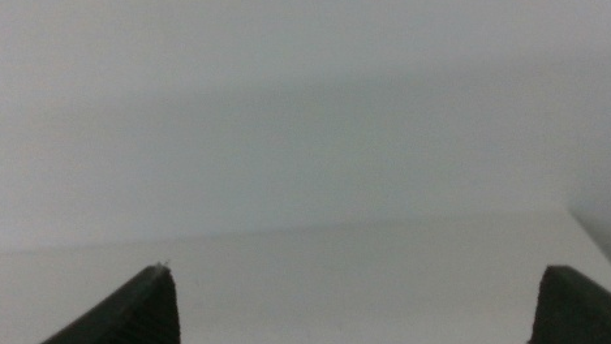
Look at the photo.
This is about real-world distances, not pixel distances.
(1) Please give distance of the point at 405,319 from the point at 293,276.
Solution: Close to 13.3 cm.
(2) Depth to the point at 293,276, please.
Solution: About 58.5 cm.
(3) Tell me which of the point at 240,288 and the point at 405,319 sits nearer to the lens.
Solution: The point at 405,319 sits closer.
(4) distance from camera to the point at 598,240?
Solution: 66.3 cm or so.
(5) Please compute the straight-line distance between the point at 103,116 and the point at 113,108.
Solution: Roughly 1.6 cm.
(6) What's the camera depth reading for the point at 103,116?
Solution: About 64.8 cm.
